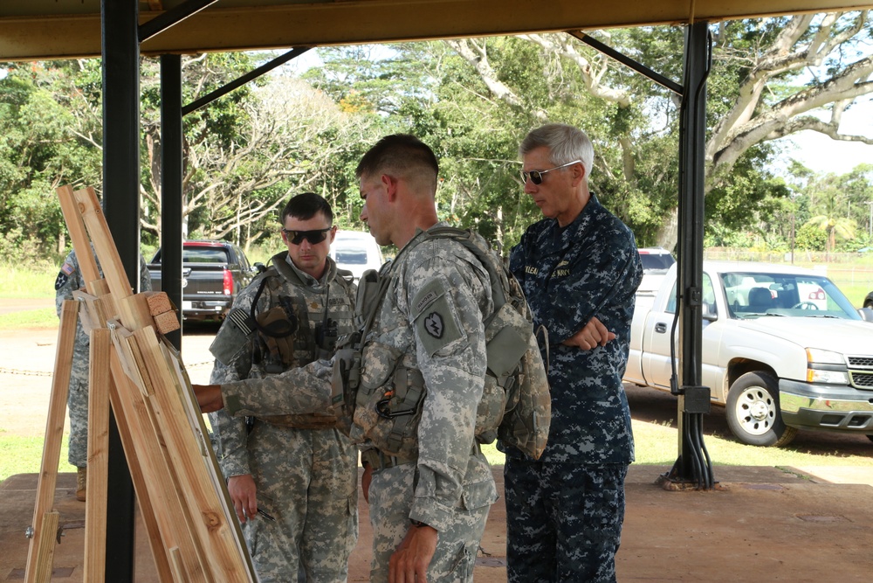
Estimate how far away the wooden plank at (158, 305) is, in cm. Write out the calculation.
Edges: (146, 291), (155, 316)
Real size ≈ 6.1 cm
Size in pixels = √((155 − 146)² + (316 − 291)²) = 27 px
Focal length ≈ 890 px
Distance from the camera = focal length × real size / size in pixels = 890 × 6.1 / 27 = 201.1 cm
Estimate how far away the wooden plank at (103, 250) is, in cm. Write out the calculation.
Edges: (82, 188), (123, 298)
Real size ≈ 27.6 cm
Size in pixels = √((123 − 82)² + (298 − 188)²) = 117 px
Distance from the camera = focal length × real size / size in pixels = 890 × 27.6 / 117 = 209.9 cm
